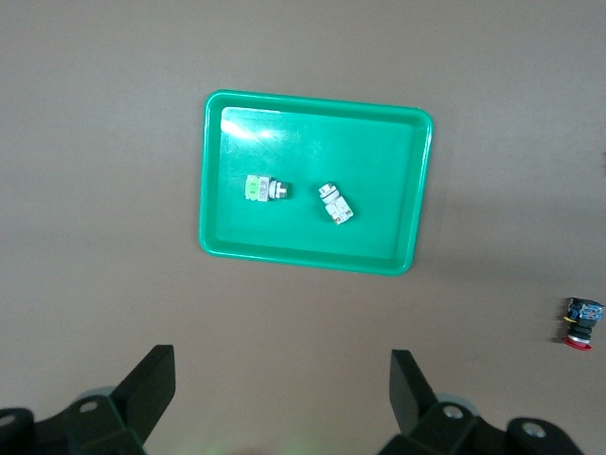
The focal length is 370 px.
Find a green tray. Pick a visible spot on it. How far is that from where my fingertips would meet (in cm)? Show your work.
Where the fingertips would meet: pixel (283, 370), depth ≈ 16.4 cm
Green tray: pixel (369, 149), depth ≈ 56.4 cm
Forward = object depth - fingertip depth = 56.4 - 16.4 = 40.0 cm
Right of the fingertips ≈ 10.8 cm
Down from the fingertips ≈ -18.9 cm
Total distance = √(forward² + right² + down²) = √(40.0² + 10.8² + (-18.9)²) = 45.5 cm
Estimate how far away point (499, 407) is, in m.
0.64
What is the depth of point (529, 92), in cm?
53.7
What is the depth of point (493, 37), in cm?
52.5
